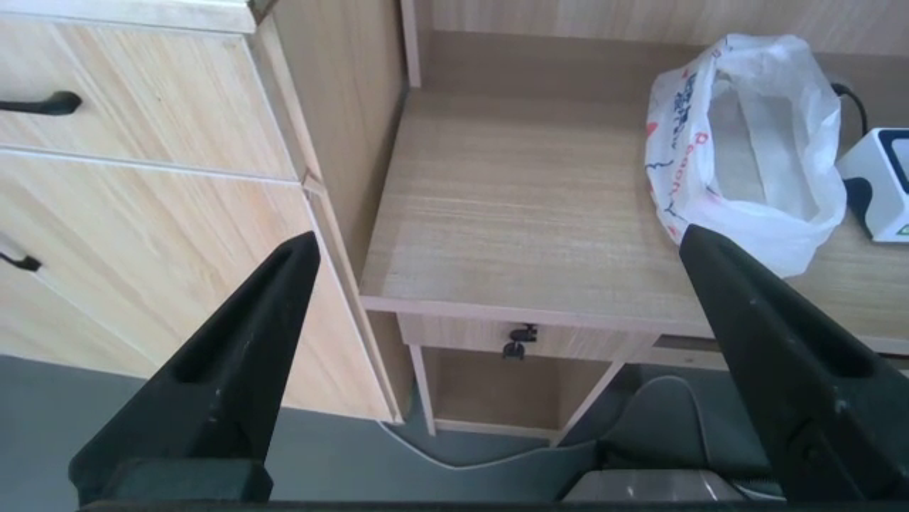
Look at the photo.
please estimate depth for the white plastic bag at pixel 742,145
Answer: 58.4 centimeters
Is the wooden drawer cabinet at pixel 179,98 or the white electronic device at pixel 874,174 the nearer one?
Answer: The wooden drawer cabinet
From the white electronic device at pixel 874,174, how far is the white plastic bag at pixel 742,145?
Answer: 13.3 centimeters
